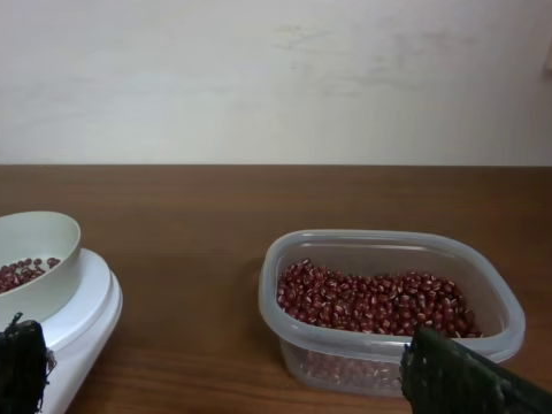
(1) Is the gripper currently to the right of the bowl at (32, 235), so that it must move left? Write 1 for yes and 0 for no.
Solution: 1
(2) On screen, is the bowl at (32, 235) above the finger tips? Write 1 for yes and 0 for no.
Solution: 1
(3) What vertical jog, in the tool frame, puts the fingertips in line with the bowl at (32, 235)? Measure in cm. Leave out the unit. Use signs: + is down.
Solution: 9.8
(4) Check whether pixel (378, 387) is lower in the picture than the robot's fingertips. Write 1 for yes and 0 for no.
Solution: 1
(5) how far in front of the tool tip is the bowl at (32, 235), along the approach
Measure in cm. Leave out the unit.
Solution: 23.2
